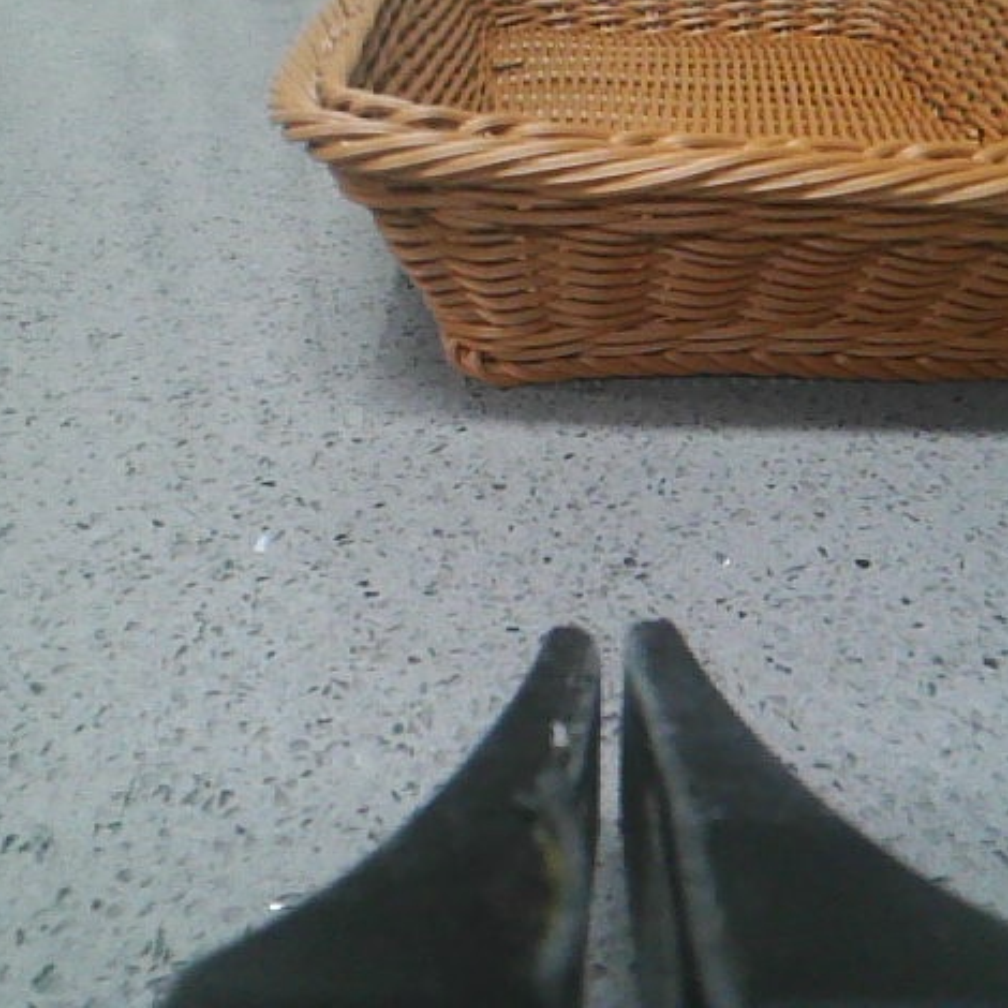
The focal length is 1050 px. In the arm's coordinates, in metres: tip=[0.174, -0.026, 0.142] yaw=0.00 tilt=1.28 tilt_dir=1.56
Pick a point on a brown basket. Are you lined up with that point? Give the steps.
Brown basket: at (623, 176)
Where the gripper would land, going straight down: (575, 934)
Gap right in the picture ≈ 0.000 m
Gap up in the picture ≈ 0.105 m
Picture right, in the arm's axes = (cos(yaw), sin(yaw)) = (cos(0.00), sin(0.00)) = (1.000, 0.000)
Picture up, in the arm's axes = (-sin(yaw), cos(yaw)) = (0.000, 1.000)
Move = gap right × picture right + gap up × picture up = 0.000 × (1.000, 0.000) + 0.105 × (0.000, 1.000) = (0.000, 0.105) m
New position = tip + move = (0.174, -0.026) + (0.000, 0.105) = (0.174, 0.079) m
Length of the move = √(0.000² + 0.105²) = 0.105 m
Lined up (within 0.02 m)? 0.105 ≥ 0.02, so no
